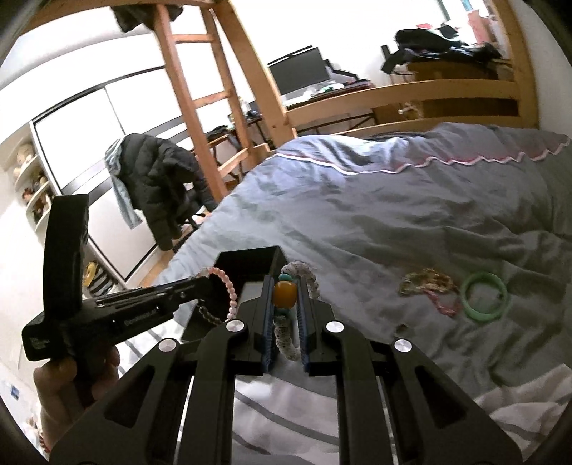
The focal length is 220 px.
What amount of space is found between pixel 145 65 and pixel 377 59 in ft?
8.207

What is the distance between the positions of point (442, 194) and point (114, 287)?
7.991 feet

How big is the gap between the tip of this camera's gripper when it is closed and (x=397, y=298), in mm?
200

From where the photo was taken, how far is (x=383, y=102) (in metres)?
0.633

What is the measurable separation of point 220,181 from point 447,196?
26.77 inches

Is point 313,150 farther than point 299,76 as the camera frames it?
No

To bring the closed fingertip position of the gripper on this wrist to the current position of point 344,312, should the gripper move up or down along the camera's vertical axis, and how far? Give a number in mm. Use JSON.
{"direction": "down", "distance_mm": 72}

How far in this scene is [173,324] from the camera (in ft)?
1.102

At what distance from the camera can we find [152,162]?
3.788ft

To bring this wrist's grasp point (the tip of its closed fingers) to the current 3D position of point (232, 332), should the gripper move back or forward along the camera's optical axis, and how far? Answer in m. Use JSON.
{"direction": "back", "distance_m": 0.056}

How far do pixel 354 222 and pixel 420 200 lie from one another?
0.443 feet

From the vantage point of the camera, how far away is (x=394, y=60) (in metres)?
0.659

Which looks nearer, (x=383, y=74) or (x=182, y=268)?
(x=182, y=268)

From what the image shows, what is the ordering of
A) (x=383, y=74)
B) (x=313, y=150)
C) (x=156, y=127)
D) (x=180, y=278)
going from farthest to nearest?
(x=156, y=127) → (x=383, y=74) → (x=313, y=150) → (x=180, y=278)

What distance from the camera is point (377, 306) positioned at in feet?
0.856

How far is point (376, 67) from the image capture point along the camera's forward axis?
1356 millimetres

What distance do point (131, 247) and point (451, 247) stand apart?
229.2cm

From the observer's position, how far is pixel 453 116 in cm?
56.7

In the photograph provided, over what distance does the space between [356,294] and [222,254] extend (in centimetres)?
23.3

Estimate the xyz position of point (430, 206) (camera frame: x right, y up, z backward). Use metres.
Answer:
(0.249, 0.043, -0.322)

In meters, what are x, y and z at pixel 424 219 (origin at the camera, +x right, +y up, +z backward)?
(0.224, 0.019, -0.308)

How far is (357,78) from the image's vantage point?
58.31 inches

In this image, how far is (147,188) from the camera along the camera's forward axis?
1.188 metres

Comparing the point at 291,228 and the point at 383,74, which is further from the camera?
the point at 383,74

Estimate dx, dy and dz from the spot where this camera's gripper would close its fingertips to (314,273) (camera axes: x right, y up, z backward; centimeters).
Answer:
(4.5, -3.0, -21.6)

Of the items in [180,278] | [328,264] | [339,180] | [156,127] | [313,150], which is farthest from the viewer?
[156,127]

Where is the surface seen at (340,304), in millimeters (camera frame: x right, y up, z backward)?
(76, -101, -289)
